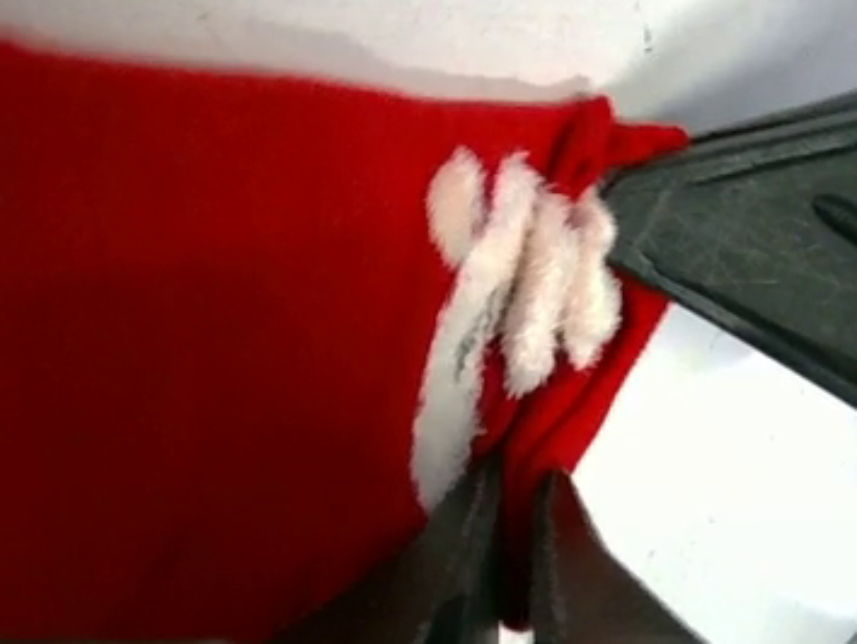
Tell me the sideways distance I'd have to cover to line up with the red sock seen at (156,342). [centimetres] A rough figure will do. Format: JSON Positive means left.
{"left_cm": 4}
